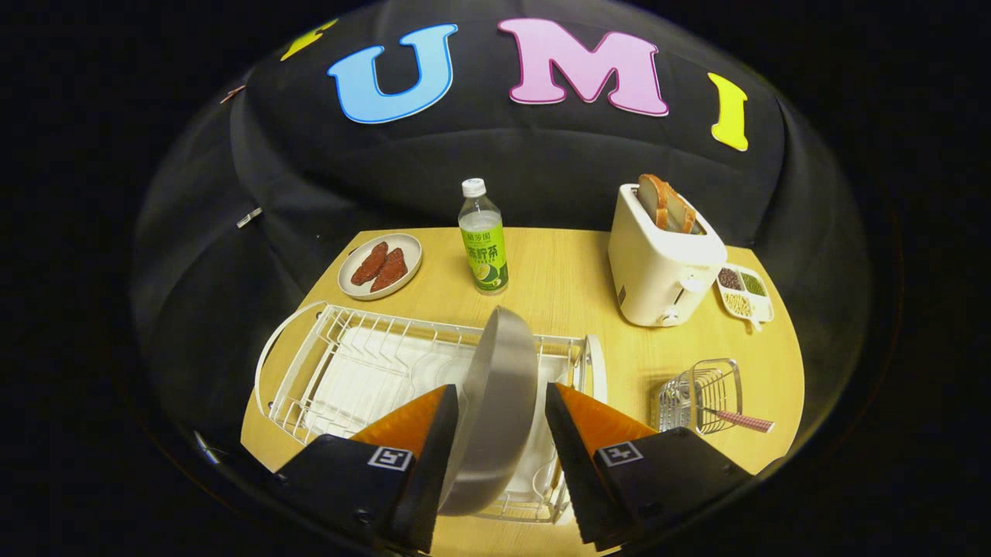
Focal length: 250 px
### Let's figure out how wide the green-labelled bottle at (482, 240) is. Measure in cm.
Roughly 6 centimetres

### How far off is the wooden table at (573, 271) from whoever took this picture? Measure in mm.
Roughly 462 millimetres

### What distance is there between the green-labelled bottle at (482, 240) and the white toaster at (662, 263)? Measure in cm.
Roughly 23 centimetres

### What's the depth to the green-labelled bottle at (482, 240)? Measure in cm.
Roughly 34 centimetres

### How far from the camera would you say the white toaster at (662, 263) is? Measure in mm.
Roughly 253 millimetres

